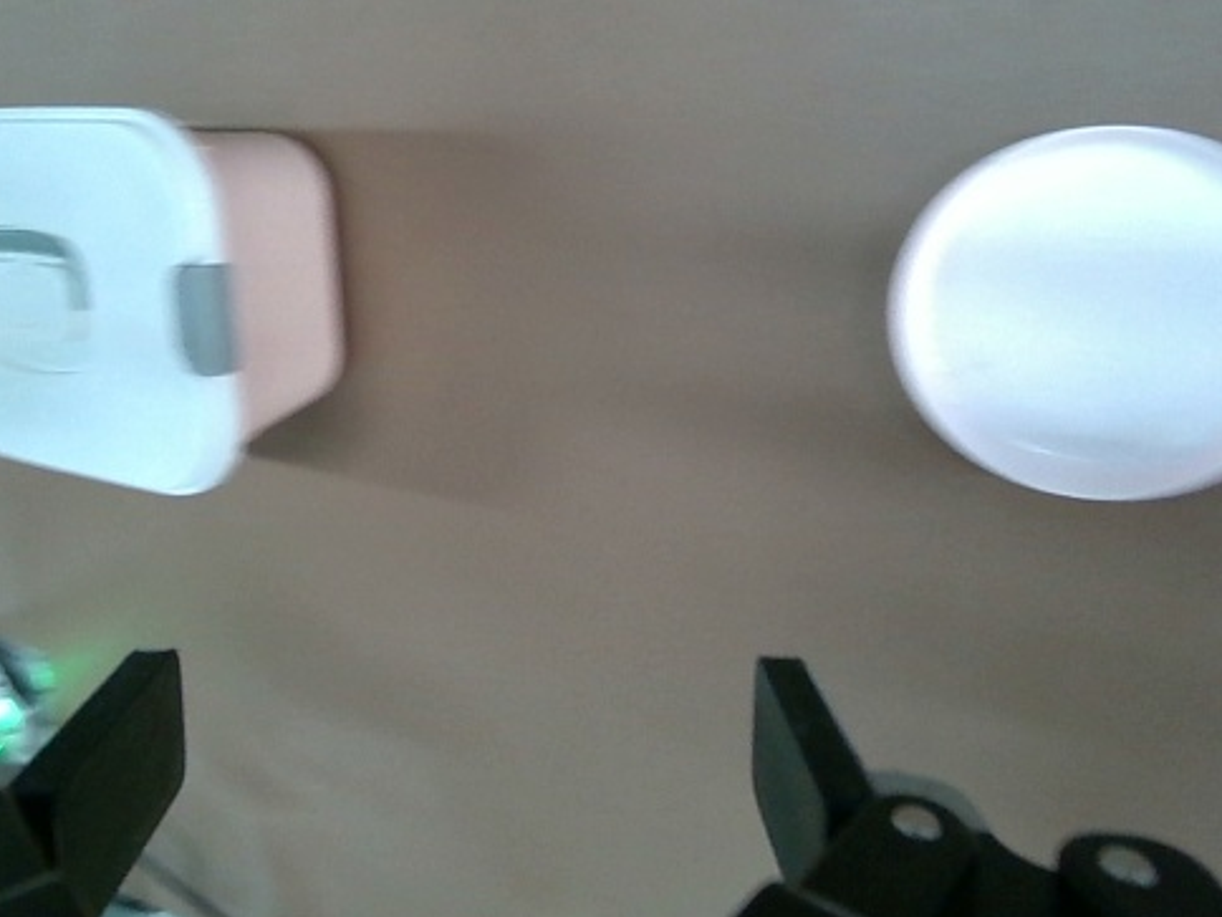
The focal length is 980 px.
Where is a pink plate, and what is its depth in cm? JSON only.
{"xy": [1117, 317], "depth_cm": 47.1}
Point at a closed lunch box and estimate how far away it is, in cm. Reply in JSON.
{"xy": [59, 395], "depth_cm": 63.6}
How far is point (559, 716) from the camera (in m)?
0.696
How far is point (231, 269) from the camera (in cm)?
56.2
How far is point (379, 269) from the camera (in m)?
0.682
